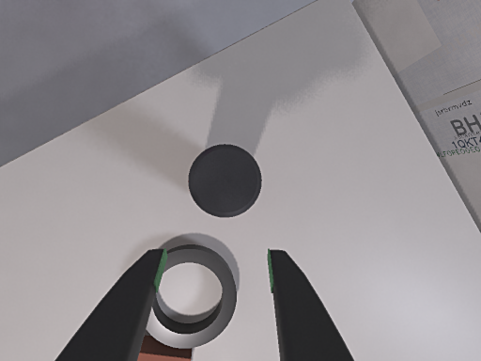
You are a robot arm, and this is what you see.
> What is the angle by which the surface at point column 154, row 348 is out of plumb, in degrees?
about 0°
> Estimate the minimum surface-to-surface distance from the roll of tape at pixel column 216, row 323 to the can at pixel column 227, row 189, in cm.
about 4.9 centimetres
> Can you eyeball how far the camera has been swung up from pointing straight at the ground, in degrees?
about 7°
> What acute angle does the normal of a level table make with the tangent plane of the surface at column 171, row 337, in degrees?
about 89°
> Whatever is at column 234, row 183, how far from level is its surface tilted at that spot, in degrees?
about 0°
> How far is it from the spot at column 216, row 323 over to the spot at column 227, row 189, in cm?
about 18.3 centimetres
